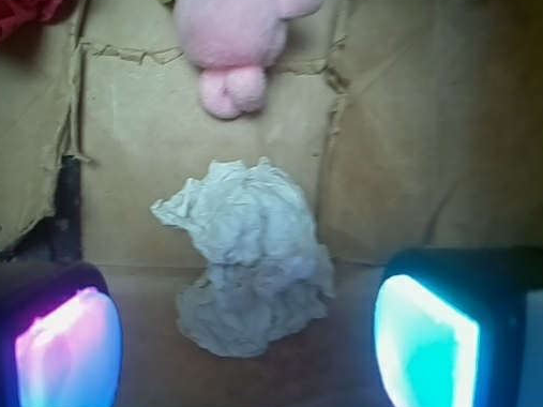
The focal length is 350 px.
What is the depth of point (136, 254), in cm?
15.2
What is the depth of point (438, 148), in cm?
15.4
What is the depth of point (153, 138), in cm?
14.9
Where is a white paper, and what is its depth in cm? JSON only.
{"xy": [251, 257], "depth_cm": 10.7}
